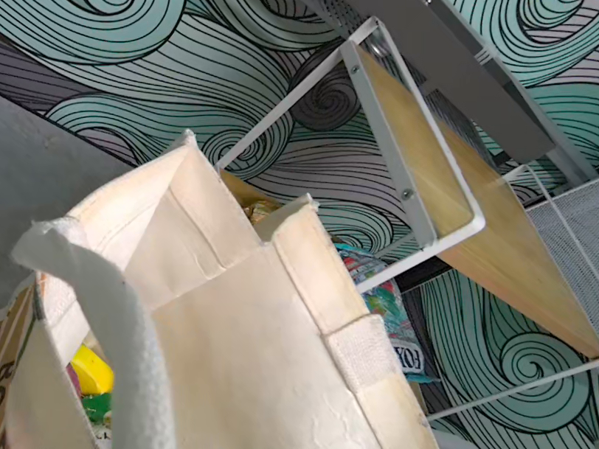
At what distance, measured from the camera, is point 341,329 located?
1.075 ft

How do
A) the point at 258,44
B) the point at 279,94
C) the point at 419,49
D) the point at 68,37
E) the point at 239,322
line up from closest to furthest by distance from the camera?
1. the point at 239,322
2. the point at 419,49
3. the point at 68,37
4. the point at 258,44
5. the point at 279,94

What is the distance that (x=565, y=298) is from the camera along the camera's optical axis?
55.0 centimetres

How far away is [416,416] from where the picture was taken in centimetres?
33.9

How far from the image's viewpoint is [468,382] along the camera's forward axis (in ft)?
3.23

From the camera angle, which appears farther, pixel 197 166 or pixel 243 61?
pixel 243 61

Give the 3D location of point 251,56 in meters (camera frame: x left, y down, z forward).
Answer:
(0.065, -0.202, 0.653)

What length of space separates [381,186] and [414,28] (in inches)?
17.68

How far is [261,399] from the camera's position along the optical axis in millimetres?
322

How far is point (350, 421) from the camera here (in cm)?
33.2

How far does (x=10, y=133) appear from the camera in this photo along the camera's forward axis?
0.53 metres

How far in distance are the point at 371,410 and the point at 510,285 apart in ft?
0.51

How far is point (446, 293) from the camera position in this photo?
41.75 inches

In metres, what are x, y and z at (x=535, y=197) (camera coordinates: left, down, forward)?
(-0.337, -0.039, 0.920)

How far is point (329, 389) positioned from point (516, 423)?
68.6 centimetres

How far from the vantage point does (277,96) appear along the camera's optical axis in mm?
714

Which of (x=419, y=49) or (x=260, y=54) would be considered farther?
(x=260, y=54)

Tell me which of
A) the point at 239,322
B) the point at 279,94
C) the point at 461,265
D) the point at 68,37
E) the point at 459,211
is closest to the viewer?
the point at 239,322

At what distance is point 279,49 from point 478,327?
23.79 inches

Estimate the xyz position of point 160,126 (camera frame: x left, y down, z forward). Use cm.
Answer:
(19.9, -13.2, 69.1)

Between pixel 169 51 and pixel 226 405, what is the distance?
1.454ft

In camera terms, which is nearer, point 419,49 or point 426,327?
point 419,49

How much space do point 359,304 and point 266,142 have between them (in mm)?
477
